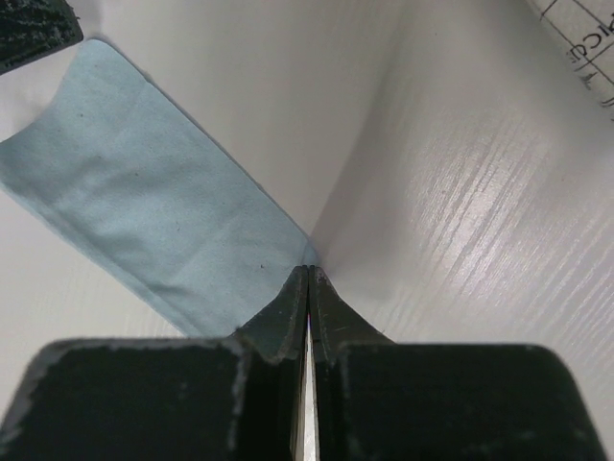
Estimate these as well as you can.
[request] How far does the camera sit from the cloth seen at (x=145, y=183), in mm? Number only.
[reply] 165
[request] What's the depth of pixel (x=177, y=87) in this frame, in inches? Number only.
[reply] 5.9
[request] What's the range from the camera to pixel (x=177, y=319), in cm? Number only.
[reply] 18.5
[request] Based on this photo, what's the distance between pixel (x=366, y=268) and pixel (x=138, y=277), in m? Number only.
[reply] 0.109
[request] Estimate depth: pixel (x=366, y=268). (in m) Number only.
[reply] 0.156
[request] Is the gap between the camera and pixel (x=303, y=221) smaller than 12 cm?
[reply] no
